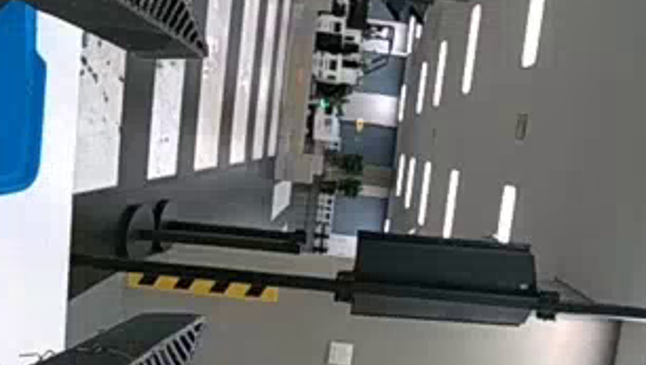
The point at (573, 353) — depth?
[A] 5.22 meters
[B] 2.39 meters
[B] 2.39 meters
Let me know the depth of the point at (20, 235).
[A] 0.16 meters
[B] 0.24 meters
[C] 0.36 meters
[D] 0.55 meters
[D] 0.55 meters
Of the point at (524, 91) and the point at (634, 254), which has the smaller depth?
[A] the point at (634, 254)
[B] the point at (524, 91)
[A] the point at (634, 254)
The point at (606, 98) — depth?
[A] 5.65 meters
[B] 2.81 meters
[B] 2.81 meters
